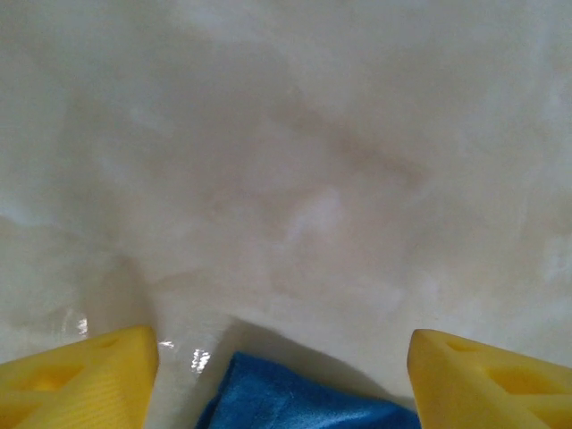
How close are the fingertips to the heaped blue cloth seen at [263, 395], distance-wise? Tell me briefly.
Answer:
About 1.7 cm from the heaped blue cloth.
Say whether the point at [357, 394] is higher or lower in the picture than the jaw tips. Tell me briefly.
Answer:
The point at [357, 394] is lower in the picture.
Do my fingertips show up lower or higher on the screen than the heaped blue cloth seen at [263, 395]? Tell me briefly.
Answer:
The fingertips are higher in the shot.
